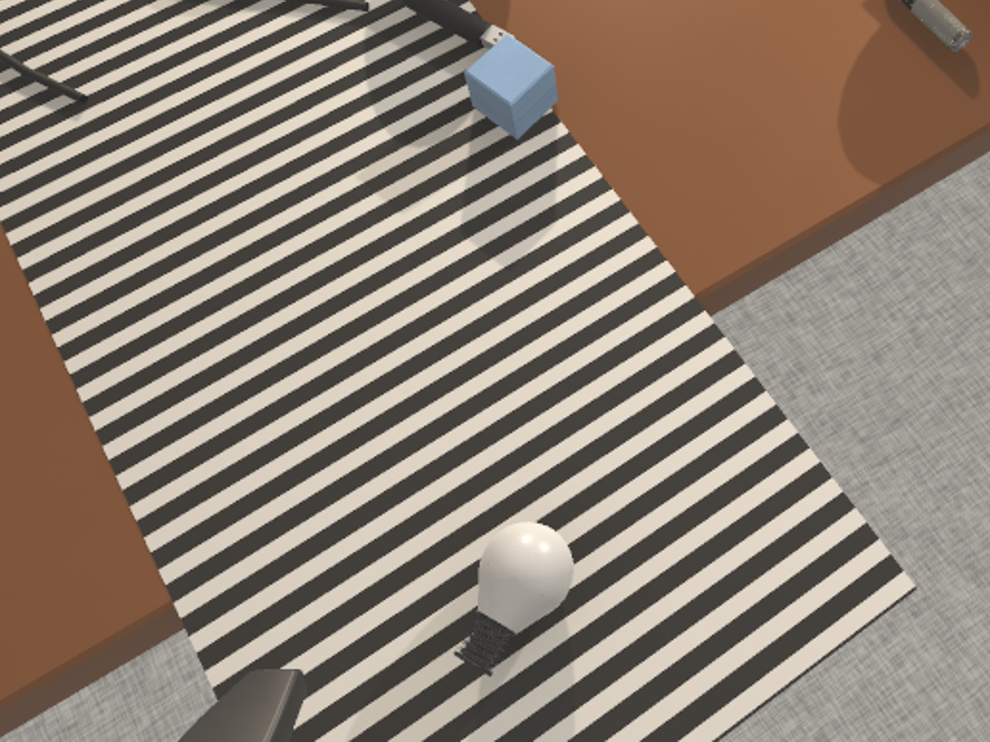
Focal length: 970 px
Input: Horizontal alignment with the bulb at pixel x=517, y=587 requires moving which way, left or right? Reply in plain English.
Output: The lateral correction needed for the bulb at pixel x=517, y=587 is to the left.
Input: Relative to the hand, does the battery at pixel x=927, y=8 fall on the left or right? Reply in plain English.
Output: Relative to the gripper, the battery at pixel x=927, y=8 is on the right.
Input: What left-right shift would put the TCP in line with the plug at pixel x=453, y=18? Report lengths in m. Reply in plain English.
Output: To line the gripper up with the plug at pixel x=453, y=18, it needs to move 0.083 meters to the left.
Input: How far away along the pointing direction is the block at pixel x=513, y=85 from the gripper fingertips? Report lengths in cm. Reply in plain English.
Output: Along where the gripper points, the separation between its tips and the block at pixel x=513, y=85 is 27.0 centimeters.
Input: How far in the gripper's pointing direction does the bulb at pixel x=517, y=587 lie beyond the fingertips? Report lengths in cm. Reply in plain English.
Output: Depth-wise, along the approach, the bulb at pixel x=517, y=587 lies in front of the fingers by 12.3 centimeters.
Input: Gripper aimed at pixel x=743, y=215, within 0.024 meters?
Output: Nope
